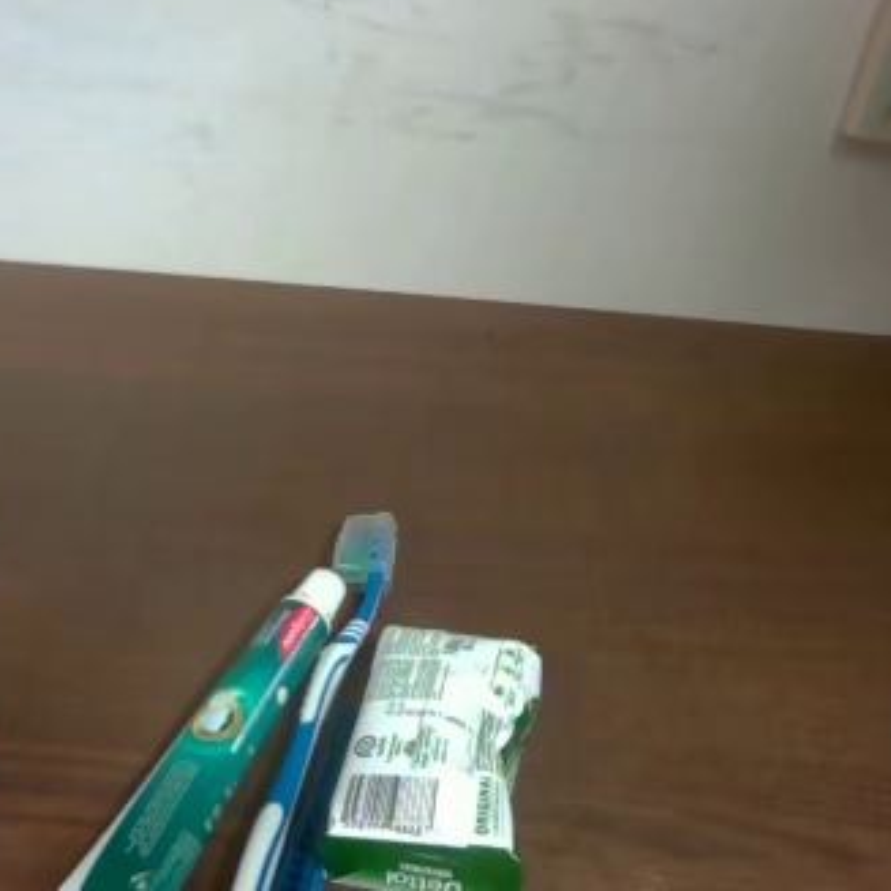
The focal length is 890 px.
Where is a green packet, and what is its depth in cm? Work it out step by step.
Location: (420, 818)
Edge pixels: (347, 754), (516, 770)
Span in pixels = √((516 − 347)² + (770 − 754)²) = 170 px
Actual span ≈ 4.9 cm
Depth = focal length × actual span ÷ span in pixels = 890 × 4.9 ÷ 170 = 25.7 cm
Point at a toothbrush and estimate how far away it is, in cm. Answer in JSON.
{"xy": [366, 546], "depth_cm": 36.2}
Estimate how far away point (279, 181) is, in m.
0.588
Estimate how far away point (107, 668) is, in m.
0.309
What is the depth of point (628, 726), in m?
0.313
